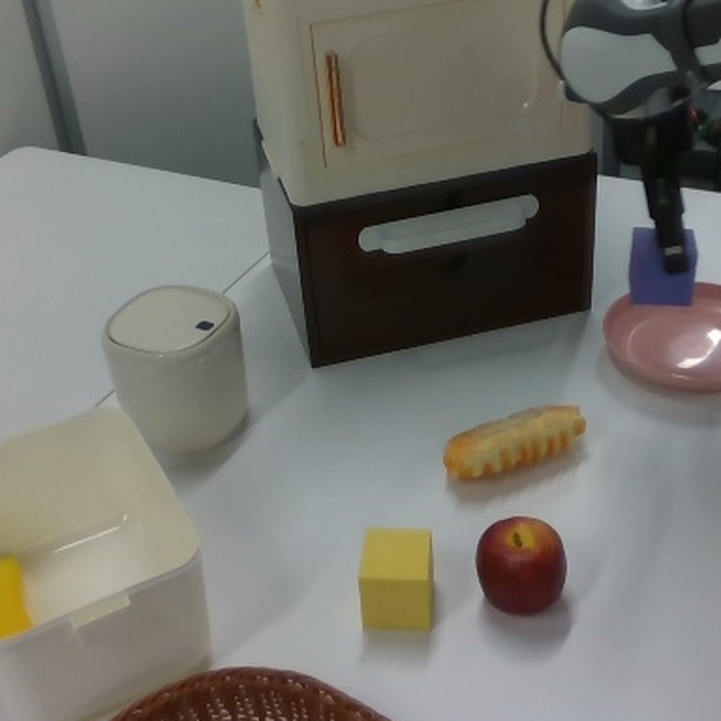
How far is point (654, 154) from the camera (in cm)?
109.2
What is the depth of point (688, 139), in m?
1.097
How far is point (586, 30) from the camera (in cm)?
92.4
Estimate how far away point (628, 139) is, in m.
1.096
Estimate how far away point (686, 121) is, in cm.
109.0
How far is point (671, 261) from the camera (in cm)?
114.8
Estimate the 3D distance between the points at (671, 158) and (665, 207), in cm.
4.8
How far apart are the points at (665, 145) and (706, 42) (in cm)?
25.8
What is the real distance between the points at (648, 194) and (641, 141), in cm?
6.5
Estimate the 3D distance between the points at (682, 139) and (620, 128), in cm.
5.9
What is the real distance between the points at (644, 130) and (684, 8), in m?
0.249
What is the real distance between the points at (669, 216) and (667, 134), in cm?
7.9
